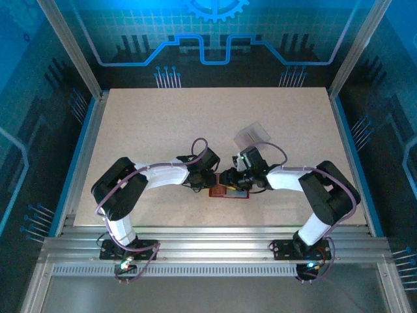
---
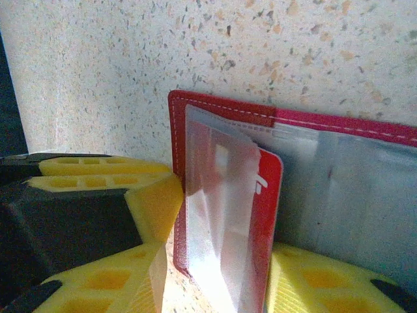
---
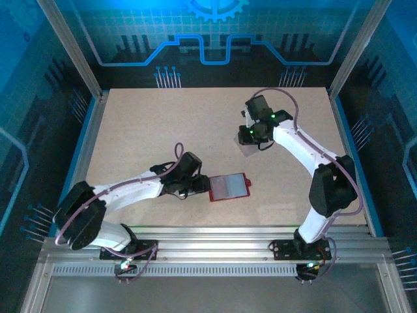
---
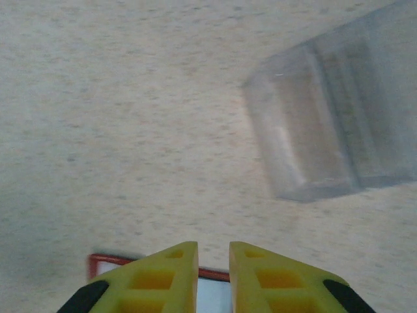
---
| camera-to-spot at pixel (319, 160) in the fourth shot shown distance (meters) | 0.21 |
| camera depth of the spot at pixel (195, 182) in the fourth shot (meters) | 0.24 |
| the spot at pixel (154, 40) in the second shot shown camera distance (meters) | 0.13 |
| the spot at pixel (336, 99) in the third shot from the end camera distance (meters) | 0.07 |
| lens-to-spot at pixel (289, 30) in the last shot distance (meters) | 0.21 |
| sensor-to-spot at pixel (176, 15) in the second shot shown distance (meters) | 0.11 |
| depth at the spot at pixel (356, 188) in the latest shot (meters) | 0.20 |
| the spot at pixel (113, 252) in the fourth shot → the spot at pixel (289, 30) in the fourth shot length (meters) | 0.27 |
